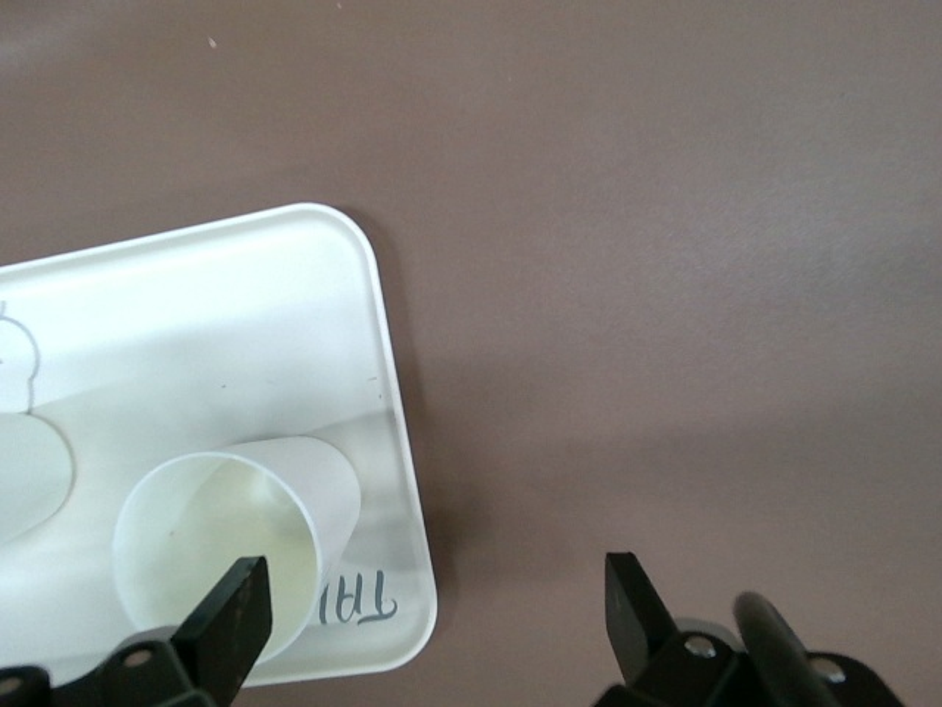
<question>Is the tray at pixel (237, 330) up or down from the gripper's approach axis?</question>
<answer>up</answer>
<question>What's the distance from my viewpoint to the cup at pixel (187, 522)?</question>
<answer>around 24.6 cm</answer>
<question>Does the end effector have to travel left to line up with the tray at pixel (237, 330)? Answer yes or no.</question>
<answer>yes</answer>
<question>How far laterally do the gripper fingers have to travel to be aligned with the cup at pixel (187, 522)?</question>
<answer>11.3 cm to the left</answer>
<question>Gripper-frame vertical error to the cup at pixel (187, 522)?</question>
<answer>2.2 cm down</answer>
